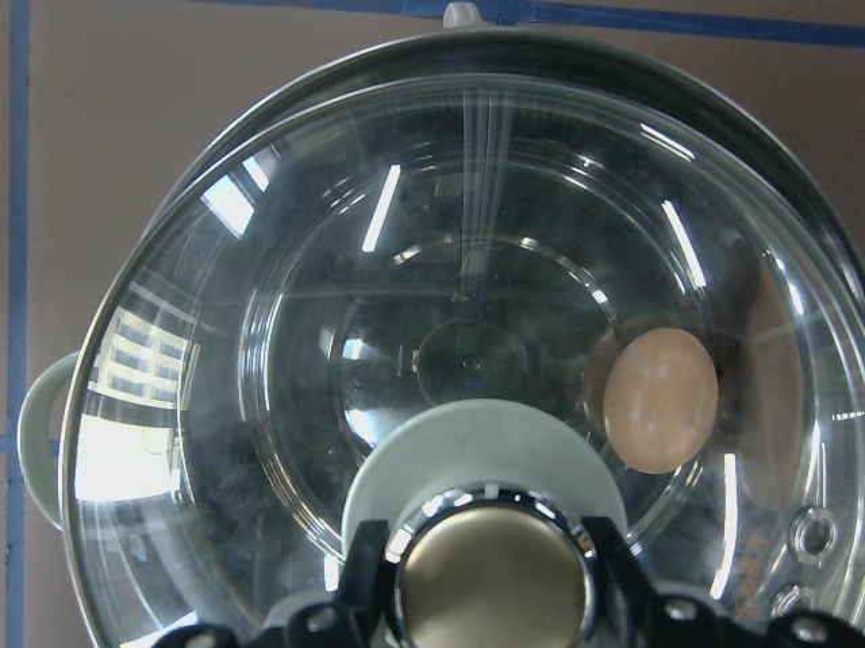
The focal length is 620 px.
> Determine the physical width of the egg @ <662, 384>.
0.042m.
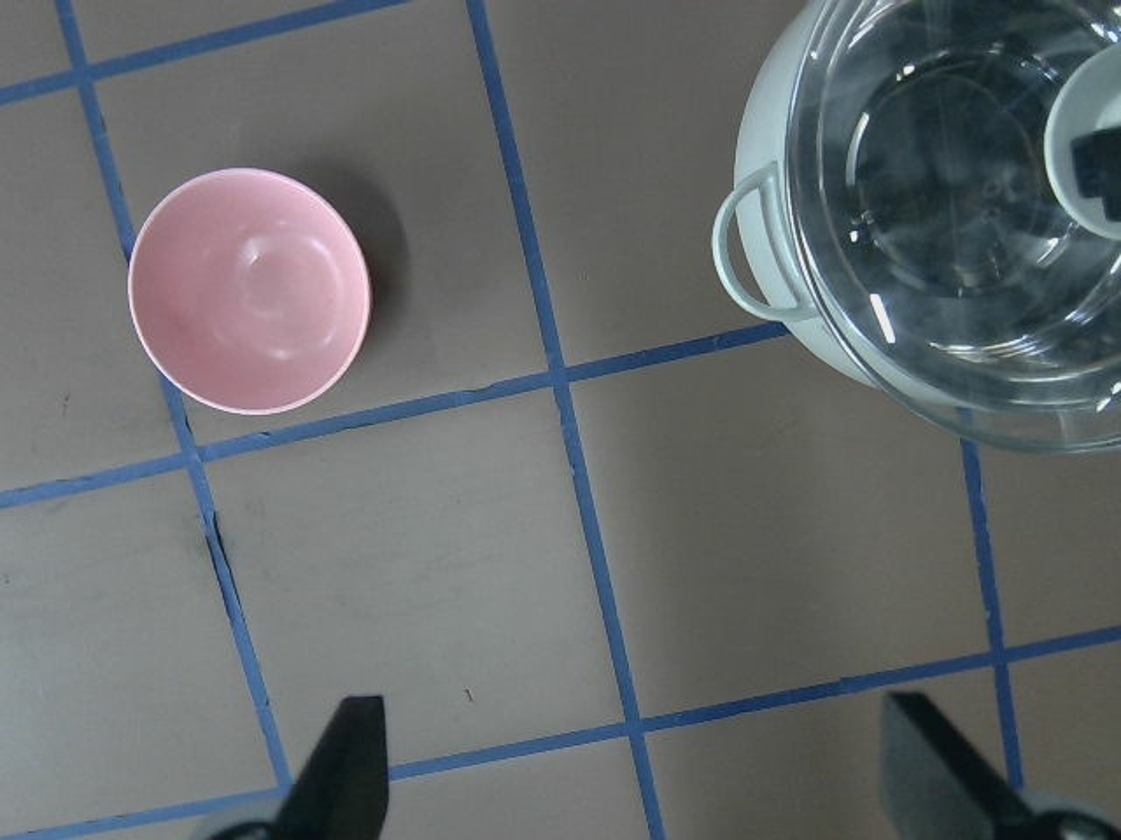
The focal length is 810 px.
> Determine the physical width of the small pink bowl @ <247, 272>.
0.134m.
